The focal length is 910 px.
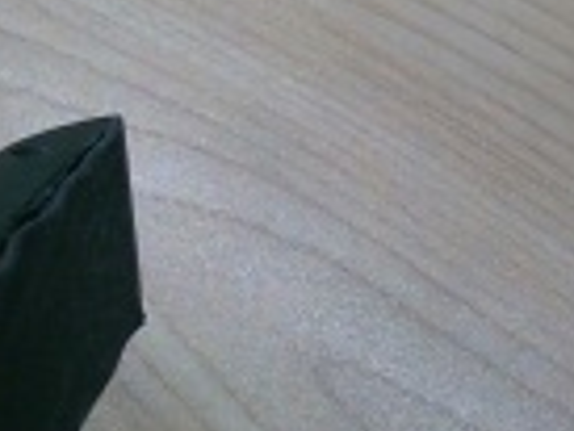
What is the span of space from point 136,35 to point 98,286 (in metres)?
0.068

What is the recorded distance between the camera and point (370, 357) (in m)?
0.121

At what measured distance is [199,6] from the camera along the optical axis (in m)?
0.148

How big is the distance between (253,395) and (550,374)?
3.8cm

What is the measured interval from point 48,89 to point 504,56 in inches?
2.76

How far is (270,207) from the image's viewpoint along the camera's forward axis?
0.132m

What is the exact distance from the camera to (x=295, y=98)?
0.139 m

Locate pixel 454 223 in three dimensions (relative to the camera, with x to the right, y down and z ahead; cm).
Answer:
(2.4, 0.1, 12.7)

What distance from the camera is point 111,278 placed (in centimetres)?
9.2

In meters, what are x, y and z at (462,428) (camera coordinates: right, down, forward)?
(0.022, 0.026, 0.116)

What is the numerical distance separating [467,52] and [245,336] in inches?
2.16

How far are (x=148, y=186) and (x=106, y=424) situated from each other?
0.108 ft

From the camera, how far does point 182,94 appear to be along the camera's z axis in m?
0.141

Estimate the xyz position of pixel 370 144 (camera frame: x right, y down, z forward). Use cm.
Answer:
(1.3, -1.1, 13.4)

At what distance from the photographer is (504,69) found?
5.40 inches

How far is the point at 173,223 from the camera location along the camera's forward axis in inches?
5.20

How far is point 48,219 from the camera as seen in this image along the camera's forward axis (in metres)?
0.079
